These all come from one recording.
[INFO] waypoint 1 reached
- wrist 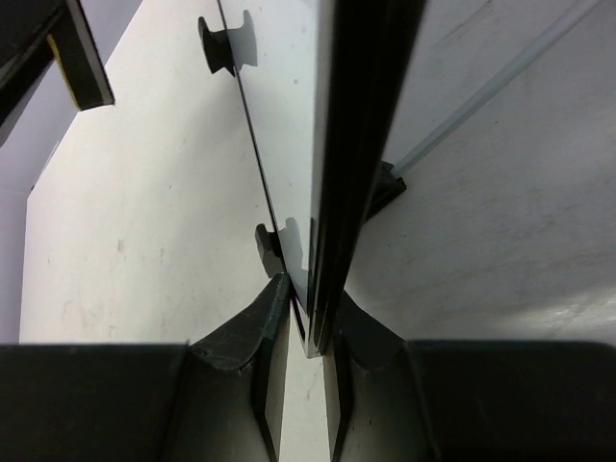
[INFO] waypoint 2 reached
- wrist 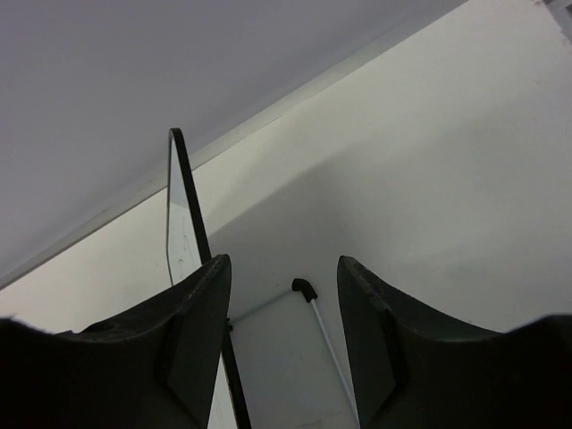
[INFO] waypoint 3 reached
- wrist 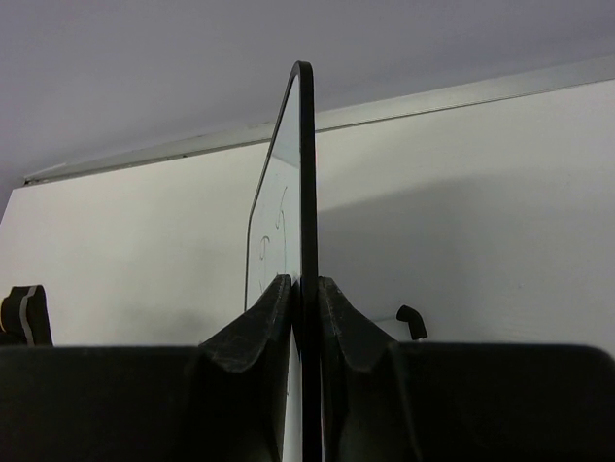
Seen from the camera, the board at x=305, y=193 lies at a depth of 134 millimetres.
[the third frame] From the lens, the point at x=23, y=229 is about 683 millimetres away.
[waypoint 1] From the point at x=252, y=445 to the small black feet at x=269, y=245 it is 112 millimetres.
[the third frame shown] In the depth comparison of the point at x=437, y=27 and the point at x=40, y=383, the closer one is the point at x=40, y=383.
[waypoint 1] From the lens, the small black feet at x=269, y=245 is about 176 millimetres away.
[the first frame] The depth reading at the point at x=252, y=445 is 69 millimetres.
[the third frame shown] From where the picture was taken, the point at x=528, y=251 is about 240 millimetres away.
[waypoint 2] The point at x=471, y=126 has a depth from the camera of 259 millimetres.
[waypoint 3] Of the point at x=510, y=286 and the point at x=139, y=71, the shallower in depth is the point at x=510, y=286.
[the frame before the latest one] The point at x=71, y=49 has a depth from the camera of 277 millimetres.
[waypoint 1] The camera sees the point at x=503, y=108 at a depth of 122 millimetres.
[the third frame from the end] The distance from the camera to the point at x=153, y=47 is 362 millimetres.
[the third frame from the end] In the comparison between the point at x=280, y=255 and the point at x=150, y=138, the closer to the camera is the point at x=280, y=255.
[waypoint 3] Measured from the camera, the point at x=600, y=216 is 225 millimetres away.
